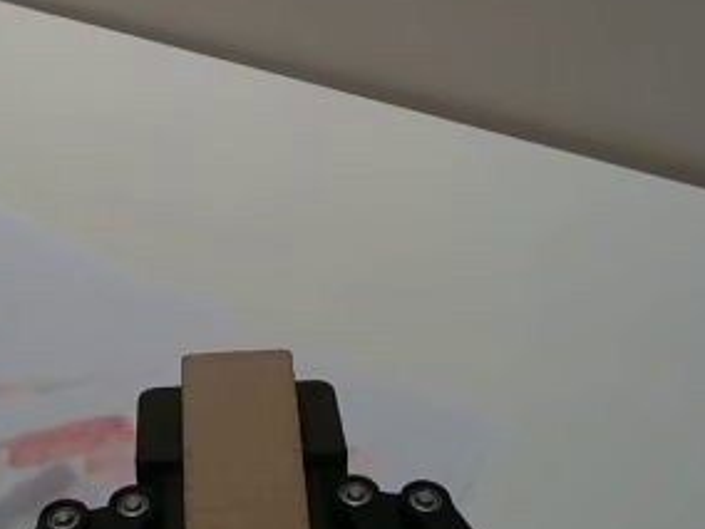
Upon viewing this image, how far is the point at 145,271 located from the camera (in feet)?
1.219

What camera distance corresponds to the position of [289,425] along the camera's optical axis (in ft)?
0.499

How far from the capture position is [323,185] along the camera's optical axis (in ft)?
1.320

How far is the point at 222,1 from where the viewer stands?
45.6 cm

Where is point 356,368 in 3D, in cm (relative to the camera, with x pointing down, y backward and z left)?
(3.5, -34.0, 0.0)

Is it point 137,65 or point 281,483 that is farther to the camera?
point 137,65

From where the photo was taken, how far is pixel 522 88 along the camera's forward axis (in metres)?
0.407

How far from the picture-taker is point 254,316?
357 mm

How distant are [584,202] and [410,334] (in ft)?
0.303

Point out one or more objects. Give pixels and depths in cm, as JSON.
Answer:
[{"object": "stamp", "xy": [244, 480], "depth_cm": 14.6}]

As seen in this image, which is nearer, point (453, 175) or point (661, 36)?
point (661, 36)

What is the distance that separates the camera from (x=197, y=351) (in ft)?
1.142

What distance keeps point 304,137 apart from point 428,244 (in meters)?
0.082

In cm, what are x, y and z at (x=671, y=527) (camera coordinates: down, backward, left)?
(7.4, -30.2, -9.0)

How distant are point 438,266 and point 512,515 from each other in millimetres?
98

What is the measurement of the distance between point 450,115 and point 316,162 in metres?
0.067

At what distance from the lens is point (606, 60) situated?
379 millimetres

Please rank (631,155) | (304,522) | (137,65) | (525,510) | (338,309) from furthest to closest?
(137,65) → (631,155) → (338,309) → (525,510) → (304,522)
